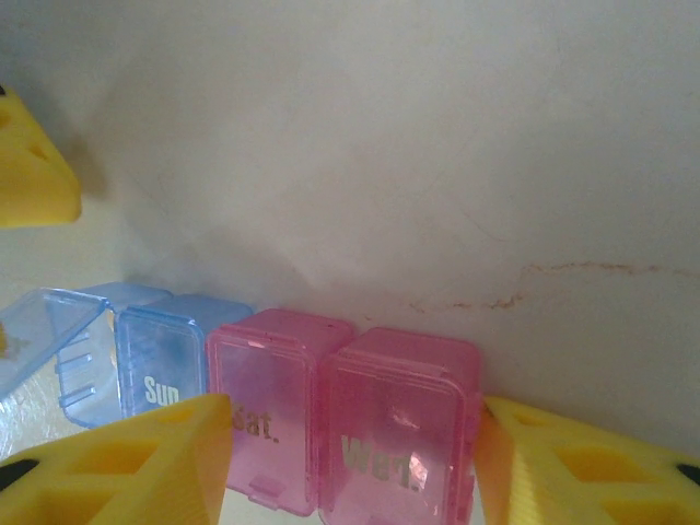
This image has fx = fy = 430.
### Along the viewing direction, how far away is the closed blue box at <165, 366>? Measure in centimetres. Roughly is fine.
About 10 cm

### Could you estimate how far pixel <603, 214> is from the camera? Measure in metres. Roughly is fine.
About 0.08 m

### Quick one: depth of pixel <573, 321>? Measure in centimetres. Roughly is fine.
About 8 cm

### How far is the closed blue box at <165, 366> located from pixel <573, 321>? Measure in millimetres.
About 88 mm

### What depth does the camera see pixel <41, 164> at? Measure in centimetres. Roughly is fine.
About 12 cm

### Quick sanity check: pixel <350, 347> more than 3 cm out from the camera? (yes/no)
Yes

